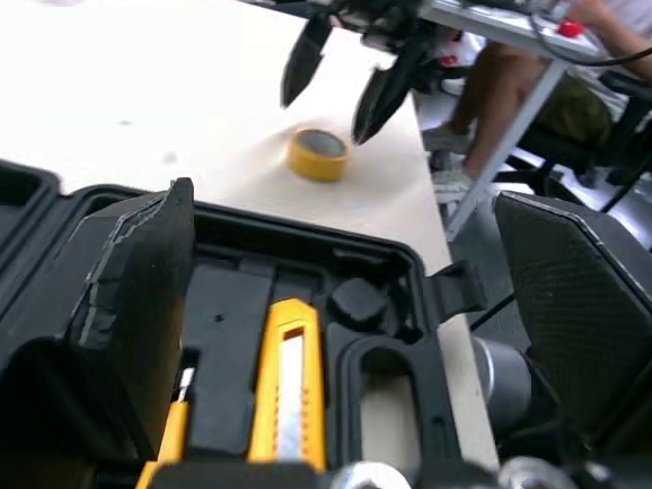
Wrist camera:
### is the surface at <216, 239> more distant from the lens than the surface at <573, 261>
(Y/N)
Y

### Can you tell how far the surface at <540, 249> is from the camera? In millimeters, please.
Around 81 millimetres.

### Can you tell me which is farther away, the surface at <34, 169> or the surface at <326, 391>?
I think the surface at <34, 169>.

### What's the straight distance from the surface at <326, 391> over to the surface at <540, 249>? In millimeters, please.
~126 millimetres

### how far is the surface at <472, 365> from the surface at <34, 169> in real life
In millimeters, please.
That's roughly 249 millimetres.

